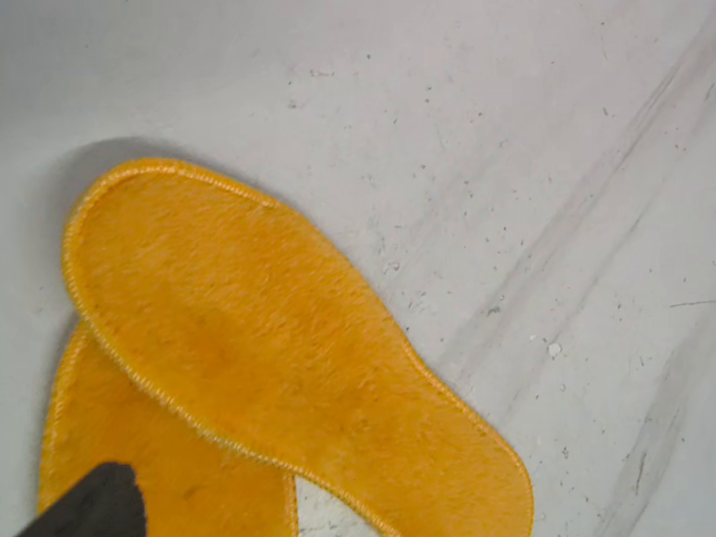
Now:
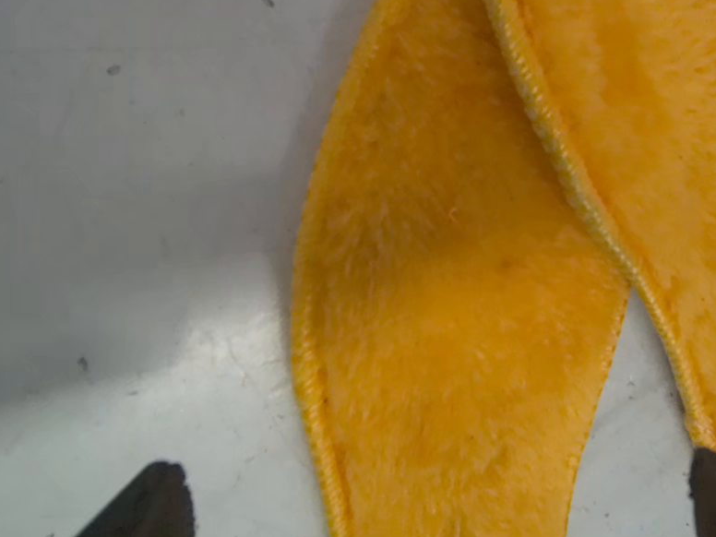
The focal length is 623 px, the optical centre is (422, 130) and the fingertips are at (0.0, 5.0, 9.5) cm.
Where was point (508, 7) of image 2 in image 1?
[125, 358]
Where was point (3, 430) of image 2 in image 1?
out of view
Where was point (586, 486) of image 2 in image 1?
out of view
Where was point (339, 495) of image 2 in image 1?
out of view
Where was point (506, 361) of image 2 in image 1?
out of view
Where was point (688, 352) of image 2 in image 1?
[348, 491]
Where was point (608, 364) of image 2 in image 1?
[296, 523]
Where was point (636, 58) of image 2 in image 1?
[225, 343]
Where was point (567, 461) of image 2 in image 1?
out of view
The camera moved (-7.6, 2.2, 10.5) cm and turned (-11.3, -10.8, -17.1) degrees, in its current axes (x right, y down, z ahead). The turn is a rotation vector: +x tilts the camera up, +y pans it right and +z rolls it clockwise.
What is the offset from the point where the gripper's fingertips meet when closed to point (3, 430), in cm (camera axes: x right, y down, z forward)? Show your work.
Same point in image 1: out of view, so can't triangulate
Depth by eye: about 10.9 cm
Right of the camera: about -7.4 cm
Down from the camera: about 4.9 cm
From the fingertips = (right, down, depth) - fingertips = (-7.4, 4.9, 10.9) - (0.0, 5.0, 9.5) = (-7.4, -0.1, 1.4) cm
Between the fingers? no
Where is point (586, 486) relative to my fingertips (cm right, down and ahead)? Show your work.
Same point in image 1: out of view, so can't triangulate
Depth by eye: about 17.0 cm
Right of the camera: about 4.5 cm
Down from the camera: about 9.1 cm
From the fingertips = (right, down, depth) - fingertips = (4.5, 9.1, 17.0) - (0.0, 5.0, 9.5) = (4.5, 4.1, 7.5) cm
Between the fingers? no
